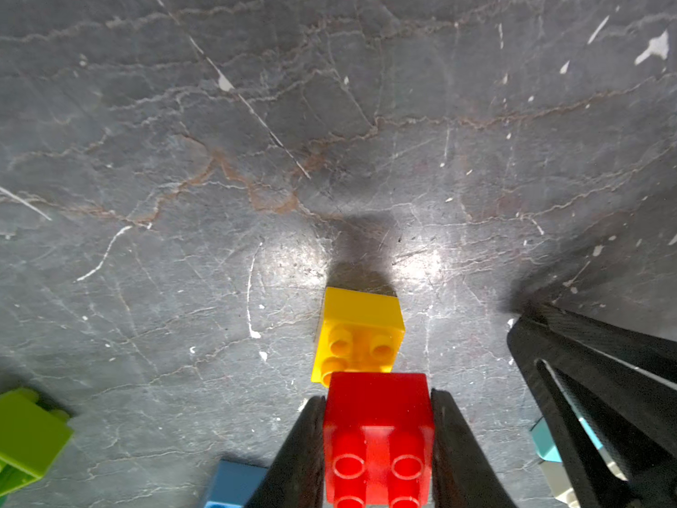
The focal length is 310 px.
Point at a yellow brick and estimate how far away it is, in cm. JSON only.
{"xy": [358, 332], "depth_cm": 11.5}
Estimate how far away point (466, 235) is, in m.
0.12
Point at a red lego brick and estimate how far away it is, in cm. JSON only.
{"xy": [378, 443], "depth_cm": 8.2}
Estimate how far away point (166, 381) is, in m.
0.14
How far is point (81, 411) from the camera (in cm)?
14.4
